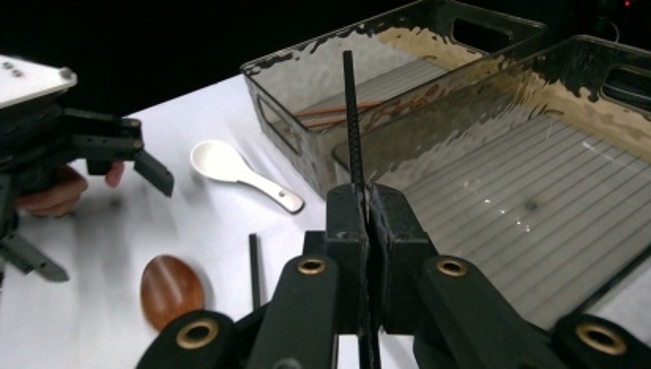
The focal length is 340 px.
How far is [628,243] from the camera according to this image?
0.230 meters

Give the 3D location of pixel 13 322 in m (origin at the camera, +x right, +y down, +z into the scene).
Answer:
(-0.235, 0.104, 0.258)

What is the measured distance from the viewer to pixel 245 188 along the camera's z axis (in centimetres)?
32.8

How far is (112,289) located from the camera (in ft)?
0.875

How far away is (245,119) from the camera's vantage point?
417 millimetres

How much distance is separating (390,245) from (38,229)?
39.0 cm

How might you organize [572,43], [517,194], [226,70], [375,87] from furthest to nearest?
[226,70]
[375,87]
[572,43]
[517,194]

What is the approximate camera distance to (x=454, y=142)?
297 millimetres

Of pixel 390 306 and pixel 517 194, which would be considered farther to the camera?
pixel 517 194

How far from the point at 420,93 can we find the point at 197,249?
0.221 meters

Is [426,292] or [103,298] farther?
[103,298]

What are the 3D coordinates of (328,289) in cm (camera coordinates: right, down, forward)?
(0.1, 1.9, 6.1)

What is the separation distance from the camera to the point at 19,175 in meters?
0.237

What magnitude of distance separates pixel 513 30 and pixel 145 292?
41.0cm

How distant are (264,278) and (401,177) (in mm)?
136

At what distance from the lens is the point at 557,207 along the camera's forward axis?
260 mm

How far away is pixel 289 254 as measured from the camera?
264 millimetres
